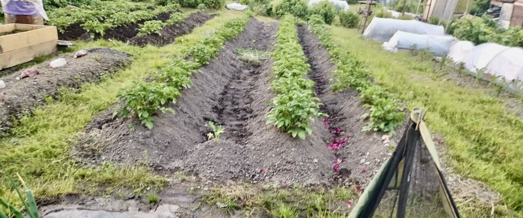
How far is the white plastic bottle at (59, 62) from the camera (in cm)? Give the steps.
Endpoints: (49, 65), (66, 60)
True size ~ 34.2 cm
Size in pixels = sqrt((66 - 49)**2 + (65 - 60)**2) = 18 px
Focal length ~ 320 px
Distance from the camera = focal length * true size / size in pixels = 320 * 34.2 / 18 = 608.0 cm
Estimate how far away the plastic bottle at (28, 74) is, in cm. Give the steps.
Endpoints: (16, 78), (38, 70)
True size ~ 40.5 cm
Size in pixels = sqrt((38 - 16)**2 + (78 - 70)**2) = 23 px
Distance from the camera = focal length * true size / size in pixels = 320 * 40.5 / 23 = 563.5 cm
